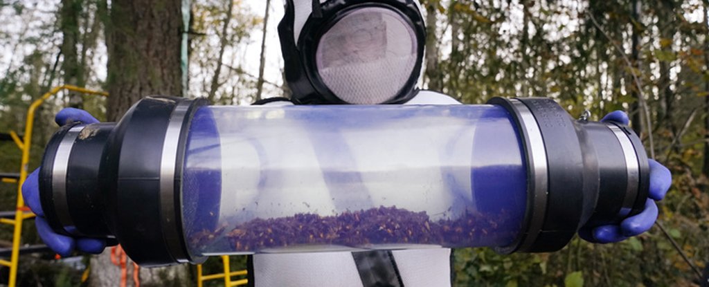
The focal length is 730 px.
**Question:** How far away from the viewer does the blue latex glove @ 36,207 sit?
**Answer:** I'd estimate 85.0 cm.

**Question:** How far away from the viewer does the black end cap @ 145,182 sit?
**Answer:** I'd estimate 73.0 cm.

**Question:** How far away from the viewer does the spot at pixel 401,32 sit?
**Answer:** I'd estimate 109.6 cm.

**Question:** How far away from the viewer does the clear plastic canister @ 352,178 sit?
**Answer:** I'd estimate 81.5 cm.

